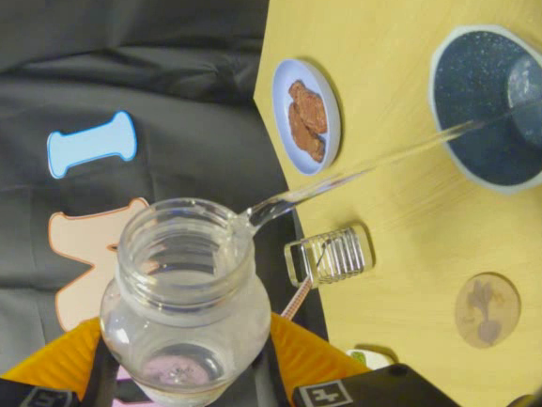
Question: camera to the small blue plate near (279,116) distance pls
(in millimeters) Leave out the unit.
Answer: 608

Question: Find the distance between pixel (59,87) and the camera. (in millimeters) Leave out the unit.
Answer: 851

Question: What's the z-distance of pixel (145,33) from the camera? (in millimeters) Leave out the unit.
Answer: 910

